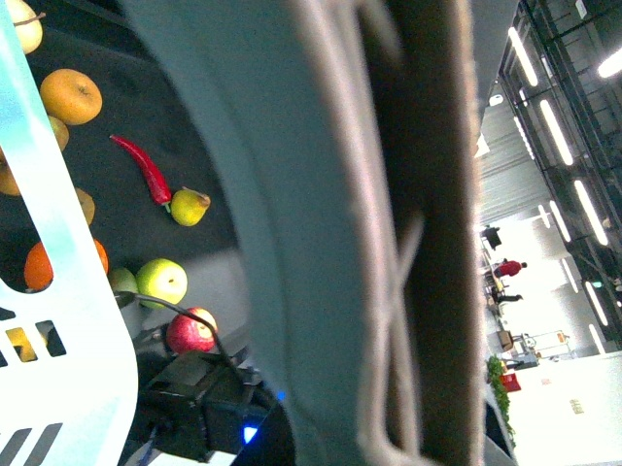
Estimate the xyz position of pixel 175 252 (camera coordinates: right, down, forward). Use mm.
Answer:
(-252, 30, 723)

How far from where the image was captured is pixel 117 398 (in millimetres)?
210

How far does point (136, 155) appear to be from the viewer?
2.315ft

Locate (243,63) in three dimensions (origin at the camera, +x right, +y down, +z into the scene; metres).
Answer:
(-0.010, -0.026, 0.058)

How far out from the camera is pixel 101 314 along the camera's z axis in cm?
20.6

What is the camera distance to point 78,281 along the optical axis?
20.2 cm

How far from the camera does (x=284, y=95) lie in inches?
2.26

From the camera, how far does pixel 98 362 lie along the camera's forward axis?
0.694 feet

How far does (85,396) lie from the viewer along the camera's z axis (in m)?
0.215

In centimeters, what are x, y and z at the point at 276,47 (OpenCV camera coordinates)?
(-0.5, -2.7, 5.6)

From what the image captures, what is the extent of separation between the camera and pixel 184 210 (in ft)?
2.407

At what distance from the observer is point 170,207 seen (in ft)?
2.422
